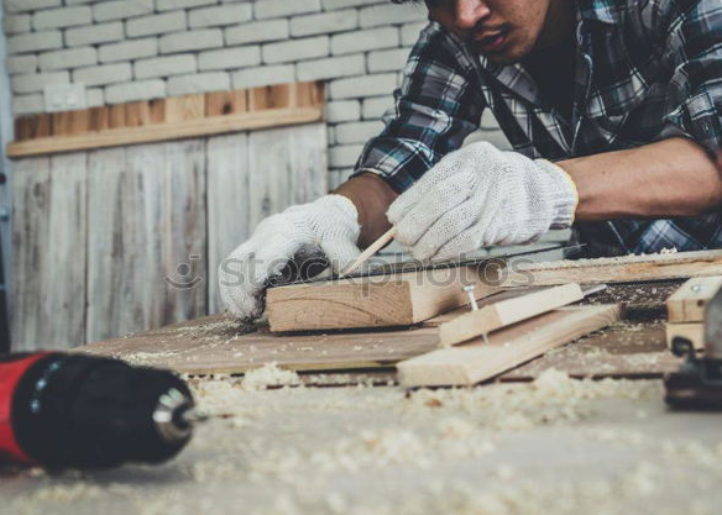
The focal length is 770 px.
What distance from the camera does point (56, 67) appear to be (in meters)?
4.07

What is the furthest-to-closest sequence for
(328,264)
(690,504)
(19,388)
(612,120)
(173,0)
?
(173,0) → (612,120) → (328,264) → (19,388) → (690,504)

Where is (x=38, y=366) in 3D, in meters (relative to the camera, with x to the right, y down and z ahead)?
(-0.28, 0.09, 0.66)

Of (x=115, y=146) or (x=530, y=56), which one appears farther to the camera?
(x=115, y=146)

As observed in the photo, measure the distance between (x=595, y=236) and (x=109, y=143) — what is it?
8.43 ft

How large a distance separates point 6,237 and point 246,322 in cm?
294

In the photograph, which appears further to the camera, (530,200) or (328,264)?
(328,264)

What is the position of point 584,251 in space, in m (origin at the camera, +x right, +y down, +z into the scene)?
(0.70, -0.02, 2.44)

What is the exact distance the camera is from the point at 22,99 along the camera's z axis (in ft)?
13.5

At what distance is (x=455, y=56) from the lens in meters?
2.46

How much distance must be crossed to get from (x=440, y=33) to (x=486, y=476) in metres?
2.08

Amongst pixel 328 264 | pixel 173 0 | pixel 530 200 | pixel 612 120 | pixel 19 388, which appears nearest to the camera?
pixel 19 388

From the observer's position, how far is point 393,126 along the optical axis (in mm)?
2502

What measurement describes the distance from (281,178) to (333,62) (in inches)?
24.0

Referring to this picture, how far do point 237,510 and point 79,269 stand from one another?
3.69m

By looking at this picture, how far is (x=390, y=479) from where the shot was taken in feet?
1.94

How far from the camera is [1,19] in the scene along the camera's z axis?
4136 millimetres

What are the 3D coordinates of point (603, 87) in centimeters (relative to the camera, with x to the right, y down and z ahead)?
(67, -47, 215)

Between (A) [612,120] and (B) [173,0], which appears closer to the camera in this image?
(A) [612,120]

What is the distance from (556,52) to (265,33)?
1.92m

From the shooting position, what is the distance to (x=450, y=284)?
145 cm

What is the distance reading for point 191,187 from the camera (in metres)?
3.84

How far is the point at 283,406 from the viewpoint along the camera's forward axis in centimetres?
87
